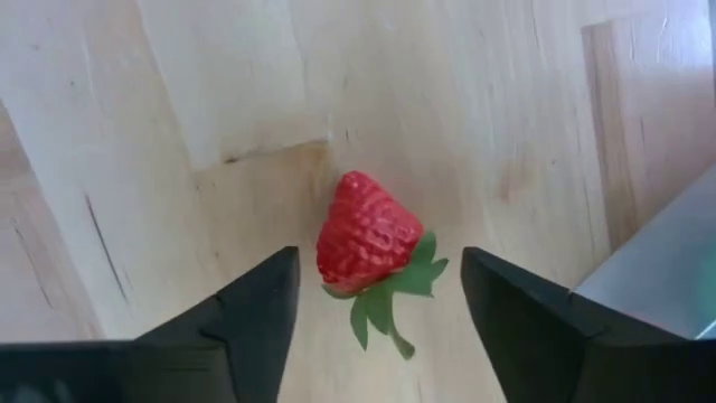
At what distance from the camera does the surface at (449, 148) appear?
4.7 inches

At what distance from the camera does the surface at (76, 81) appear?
4.2 inches

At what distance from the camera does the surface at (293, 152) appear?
4.6 inches

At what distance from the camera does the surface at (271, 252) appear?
4.8 inches

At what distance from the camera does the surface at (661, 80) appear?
4.7 inches

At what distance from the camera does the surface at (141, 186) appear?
4.5 inches

